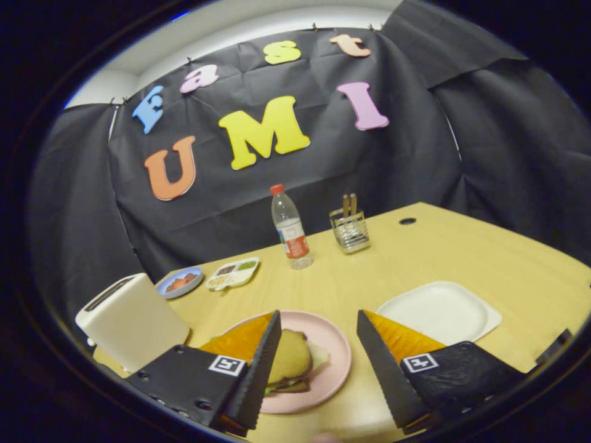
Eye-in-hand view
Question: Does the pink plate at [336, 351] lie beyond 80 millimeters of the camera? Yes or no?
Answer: Yes

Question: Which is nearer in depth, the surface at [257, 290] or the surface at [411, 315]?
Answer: The surface at [411, 315]

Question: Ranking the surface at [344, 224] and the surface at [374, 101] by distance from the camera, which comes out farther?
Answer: The surface at [374, 101]

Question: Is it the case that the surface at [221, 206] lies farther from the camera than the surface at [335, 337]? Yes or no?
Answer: Yes

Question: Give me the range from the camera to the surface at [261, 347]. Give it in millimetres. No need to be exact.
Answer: ~88 millimeters

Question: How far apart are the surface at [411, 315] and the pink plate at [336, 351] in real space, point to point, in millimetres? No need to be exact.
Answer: ~116 millimeters

